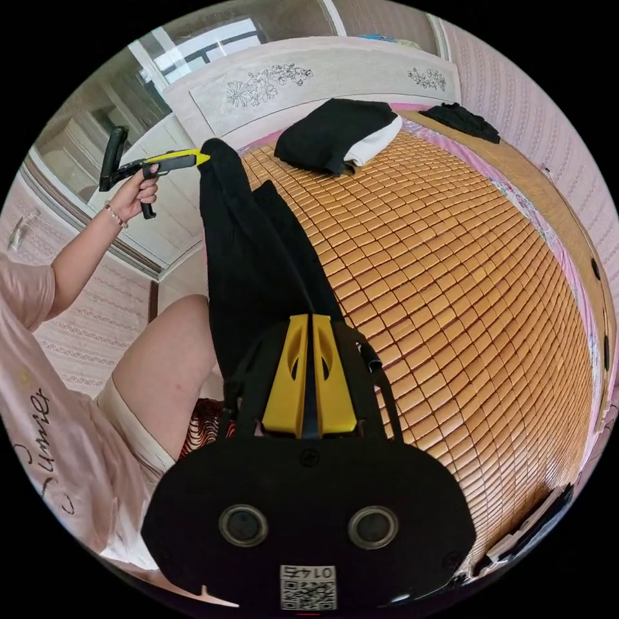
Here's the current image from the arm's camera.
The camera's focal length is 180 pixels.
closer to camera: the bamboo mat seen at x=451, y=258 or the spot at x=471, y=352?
The spot at x=471, y=352
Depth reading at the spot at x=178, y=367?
10.9 inches
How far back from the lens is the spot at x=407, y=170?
13.4 inches
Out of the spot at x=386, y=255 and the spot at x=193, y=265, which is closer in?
The spot at x=386, y=255
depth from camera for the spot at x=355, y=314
10.3 inches
